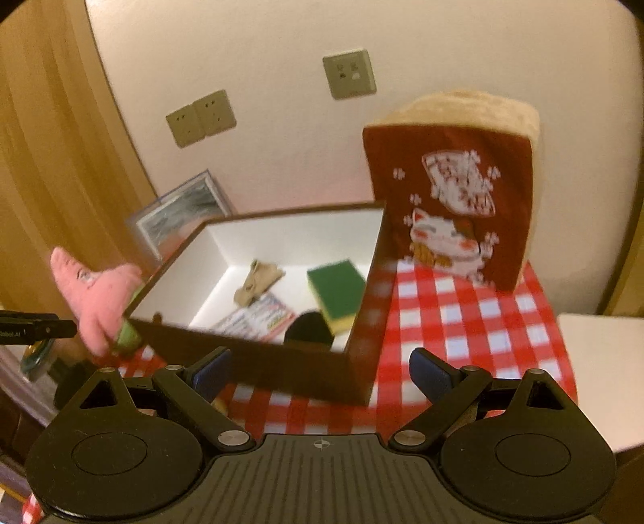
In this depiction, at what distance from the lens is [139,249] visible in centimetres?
64.9

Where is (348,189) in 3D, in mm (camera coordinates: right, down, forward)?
(58, -190, 623)

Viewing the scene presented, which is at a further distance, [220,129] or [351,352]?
[220,129]

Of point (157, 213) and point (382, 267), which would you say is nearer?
point (382, 267)

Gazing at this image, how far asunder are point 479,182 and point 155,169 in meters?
0.728

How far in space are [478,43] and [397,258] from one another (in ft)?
1.437

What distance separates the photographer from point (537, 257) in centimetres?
62.6

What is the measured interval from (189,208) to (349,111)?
391 millimetres

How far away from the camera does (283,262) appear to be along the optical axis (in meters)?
0.536

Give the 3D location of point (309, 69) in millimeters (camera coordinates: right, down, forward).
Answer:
(-21, -392, 465)

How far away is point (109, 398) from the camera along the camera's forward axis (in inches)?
2.70

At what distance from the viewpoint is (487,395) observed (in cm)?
7.8

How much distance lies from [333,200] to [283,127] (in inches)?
7.59

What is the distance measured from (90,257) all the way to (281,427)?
530 millimetres

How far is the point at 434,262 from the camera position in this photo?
1.389ft

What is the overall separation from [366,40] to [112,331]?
0.674 metres

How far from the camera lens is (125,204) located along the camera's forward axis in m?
0.600

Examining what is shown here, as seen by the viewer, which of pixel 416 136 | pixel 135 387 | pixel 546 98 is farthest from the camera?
pixel 546 98

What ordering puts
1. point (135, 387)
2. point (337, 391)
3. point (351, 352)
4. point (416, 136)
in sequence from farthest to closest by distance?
point (416, 136) > point (337, 391) > point (351, 352) > point (135, 387)

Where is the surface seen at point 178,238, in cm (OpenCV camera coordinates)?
(-31.2, -8.9, 60.1)

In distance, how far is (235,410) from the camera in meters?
0.348

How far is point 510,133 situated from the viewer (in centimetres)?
23.6

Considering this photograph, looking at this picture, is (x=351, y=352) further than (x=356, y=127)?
No
